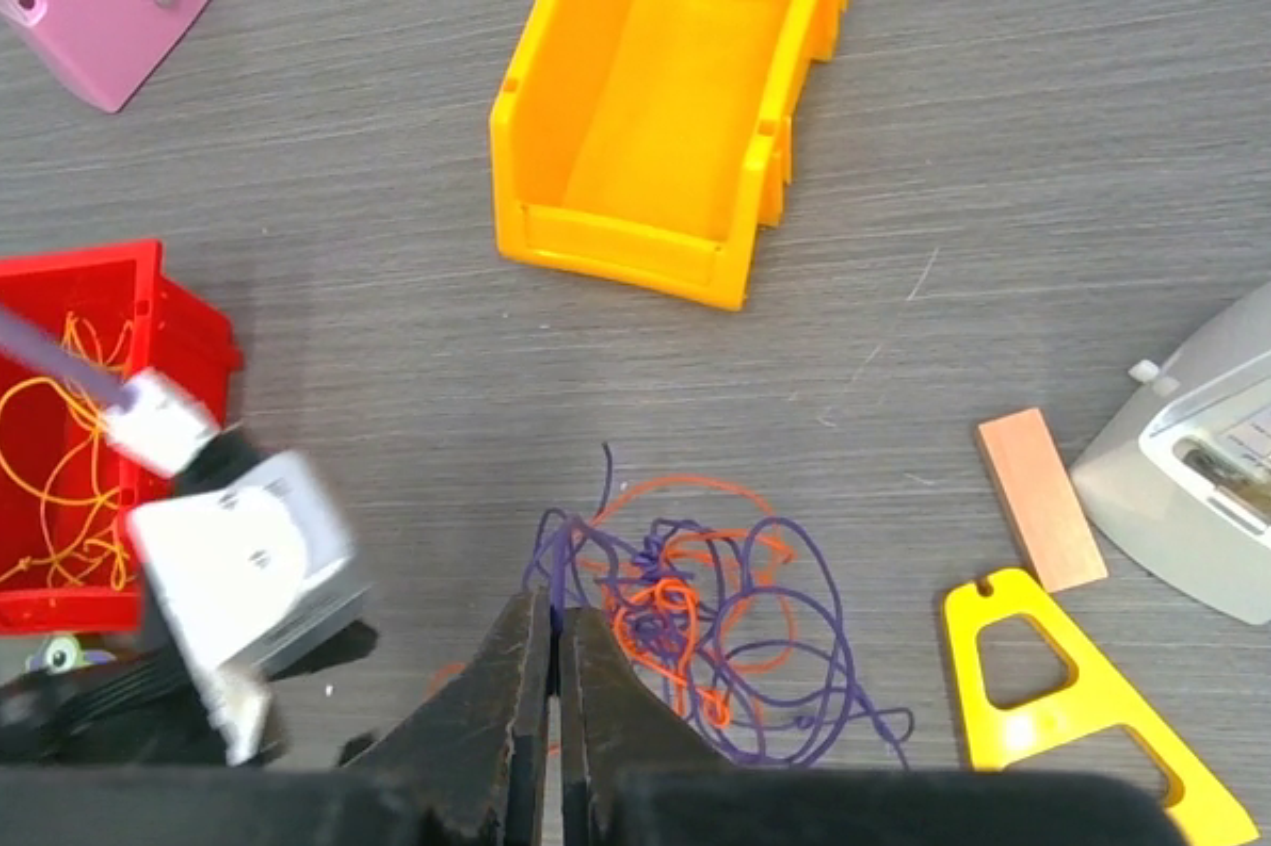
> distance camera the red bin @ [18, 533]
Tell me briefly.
473 millimetres.
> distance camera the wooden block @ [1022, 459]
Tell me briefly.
381 millimetres.
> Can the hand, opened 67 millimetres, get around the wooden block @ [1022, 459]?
yes
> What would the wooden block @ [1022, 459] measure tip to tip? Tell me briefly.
Roughly 74 millimetres.
